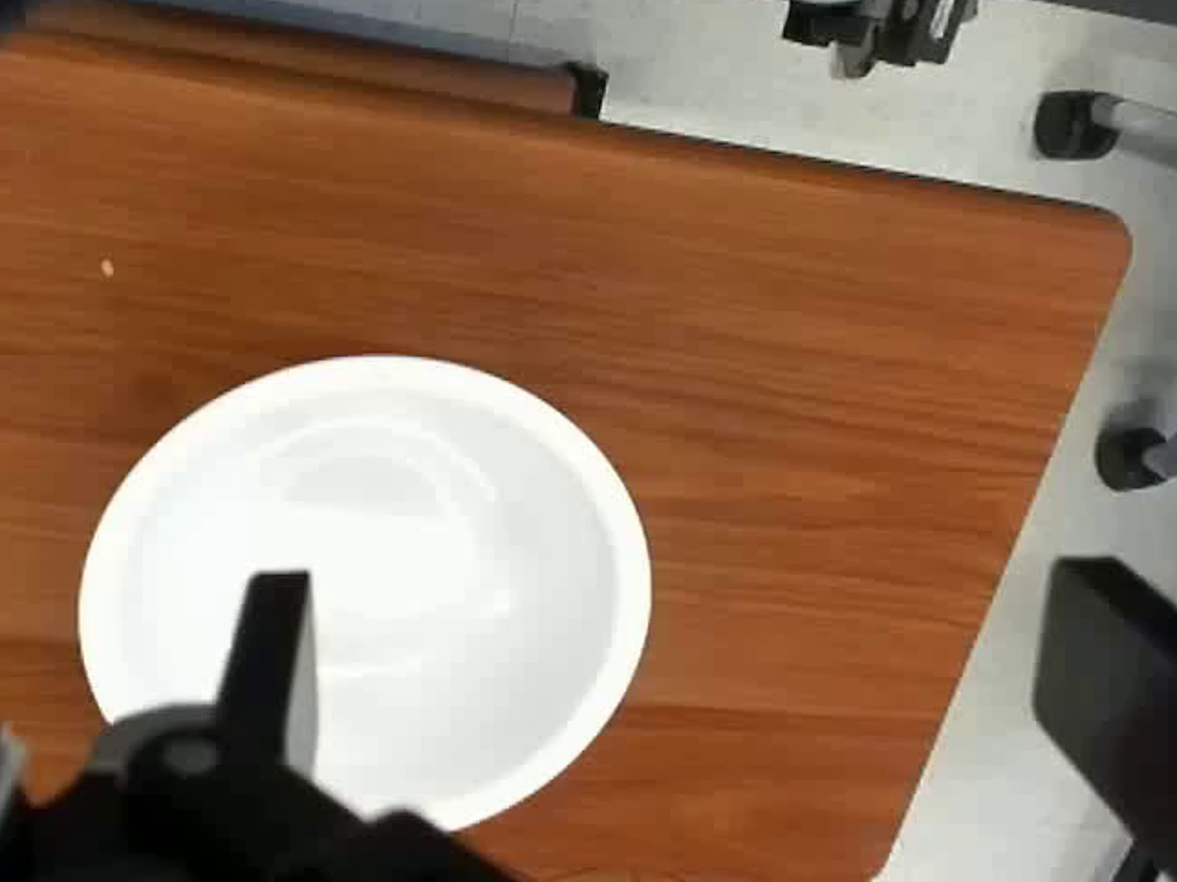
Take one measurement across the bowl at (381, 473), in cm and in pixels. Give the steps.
True size ~ 19.7 cm
Edges: (123, 481), (634, 671)
Apparent size = sqrt((634 - 123)**2 + (671 - 481)**2) = 545 px
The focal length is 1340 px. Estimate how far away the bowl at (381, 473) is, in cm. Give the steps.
Depth = focal length * true size / apparent size = 1340 * 19.7 / 545 = 48.4 cm
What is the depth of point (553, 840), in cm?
62.5
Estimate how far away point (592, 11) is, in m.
1.186
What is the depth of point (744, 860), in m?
0.644
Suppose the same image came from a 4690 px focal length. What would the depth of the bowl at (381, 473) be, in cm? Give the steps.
Depth = focal length * true size / apparent size = 4690 * 19.7 / 545 = 169.5 cm
